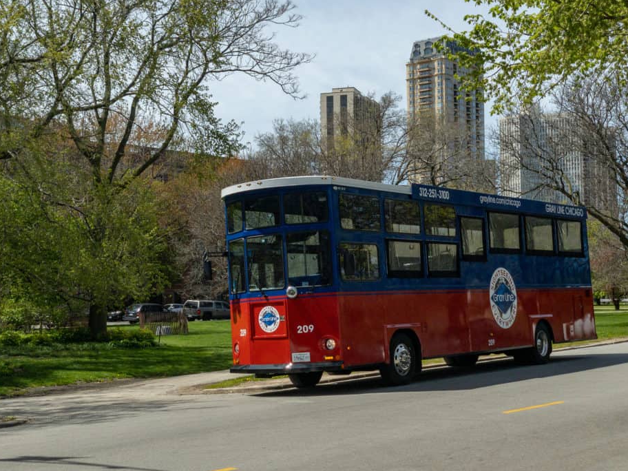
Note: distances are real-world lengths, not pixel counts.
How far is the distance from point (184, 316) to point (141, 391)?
26387mm

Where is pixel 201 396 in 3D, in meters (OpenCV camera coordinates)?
(-2.41, 3.46, 17.60)

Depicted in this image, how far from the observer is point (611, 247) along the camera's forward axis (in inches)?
1979

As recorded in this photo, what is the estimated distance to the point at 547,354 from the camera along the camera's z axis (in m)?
21.6

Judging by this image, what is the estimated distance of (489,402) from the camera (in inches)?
523

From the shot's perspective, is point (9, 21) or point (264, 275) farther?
point (9, 21)

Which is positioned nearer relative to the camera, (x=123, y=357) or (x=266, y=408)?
(x=266, y=408)

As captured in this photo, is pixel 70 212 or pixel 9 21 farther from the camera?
pixel 70 212

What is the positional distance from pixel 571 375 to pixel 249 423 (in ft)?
28.3

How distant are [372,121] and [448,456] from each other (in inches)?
1521

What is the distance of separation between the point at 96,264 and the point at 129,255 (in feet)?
10.6

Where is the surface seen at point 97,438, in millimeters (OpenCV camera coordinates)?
(-2984, 2803, 11293)

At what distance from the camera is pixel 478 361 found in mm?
23634

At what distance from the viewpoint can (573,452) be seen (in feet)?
28.8

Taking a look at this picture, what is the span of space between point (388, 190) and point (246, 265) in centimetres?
326

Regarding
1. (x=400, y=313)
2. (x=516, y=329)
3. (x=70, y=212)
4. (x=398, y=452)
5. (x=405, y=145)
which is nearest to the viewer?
(x=398, y=452)

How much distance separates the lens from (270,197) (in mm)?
16123

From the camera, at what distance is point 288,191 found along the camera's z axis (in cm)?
1600

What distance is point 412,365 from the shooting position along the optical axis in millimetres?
17266

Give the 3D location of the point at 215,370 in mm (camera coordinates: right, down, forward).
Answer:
(-2900, 3998, 24268)

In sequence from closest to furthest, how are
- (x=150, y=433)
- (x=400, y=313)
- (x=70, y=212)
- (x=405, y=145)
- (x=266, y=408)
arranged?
(x=150, y=433)
(x=266, y=408)
(x=400, y=313)
(x=70, y=212)
(x=405, y=145)

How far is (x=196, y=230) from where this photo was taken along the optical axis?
58.0m

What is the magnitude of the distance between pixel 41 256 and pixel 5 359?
177 inches
